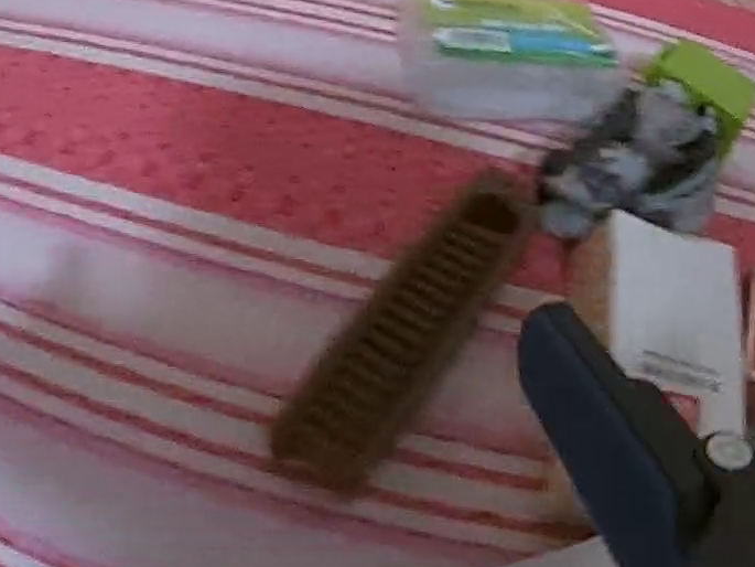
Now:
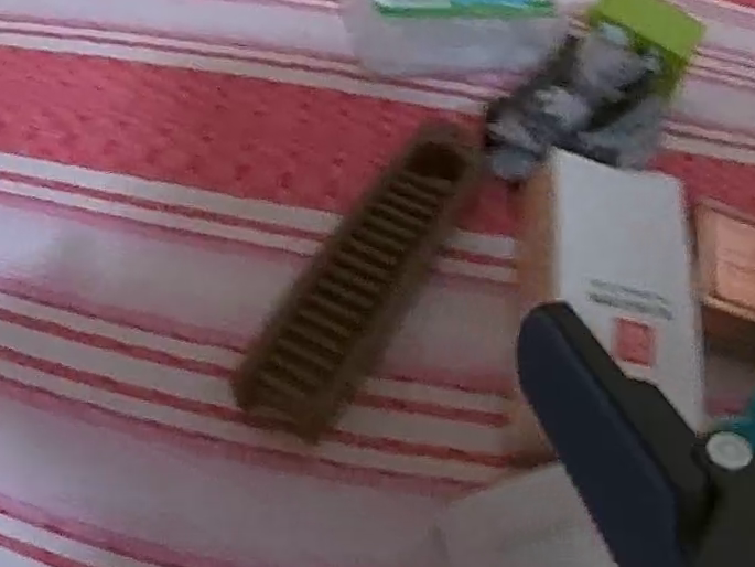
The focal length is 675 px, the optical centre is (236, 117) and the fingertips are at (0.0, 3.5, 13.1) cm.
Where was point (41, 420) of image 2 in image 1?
[57, 452]
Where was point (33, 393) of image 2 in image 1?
[52, 423]
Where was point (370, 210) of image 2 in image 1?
[421, 258]
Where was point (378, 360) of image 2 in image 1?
[418, 415]
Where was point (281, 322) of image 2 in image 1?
[322, 371]
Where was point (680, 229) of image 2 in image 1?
[732, 301]
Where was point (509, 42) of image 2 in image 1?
[568, 92]
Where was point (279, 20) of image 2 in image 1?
[333, 50]
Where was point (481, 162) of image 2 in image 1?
[534, 216]
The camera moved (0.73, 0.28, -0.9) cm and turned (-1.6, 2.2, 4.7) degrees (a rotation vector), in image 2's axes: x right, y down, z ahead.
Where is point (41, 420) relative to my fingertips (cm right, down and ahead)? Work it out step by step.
Same point in image 1: (57, 452)
Lens distortion: too large to triangulate
Estimated depth: about 14.7 cm
Right of the camera: about -4.7 cm
Down from the camera: about 7.4 cm
Offset = (right, down, depth) - fingertips = (-4.7, 7.4, 14.7) - (0.0, 3.5, 13.1) = (-4.7, 3.9, 1.6) cm
Between the fingers? no
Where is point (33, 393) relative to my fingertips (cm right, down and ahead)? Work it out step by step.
Same point in image 1: (52, 423)
Lens distortion: too large to triangulate
Estimated depth: about 15.2 cm
Right of the camera: about -5.0 cm
Down from the camera: about 6.8 cm
Offset = (right, down, depth) - fingertips = (-5.0, 6.8, 15.2) - (0.0, 3.5, 13.1) = (-5.0, 3.3, 2.1) cm
Between the fingers? no
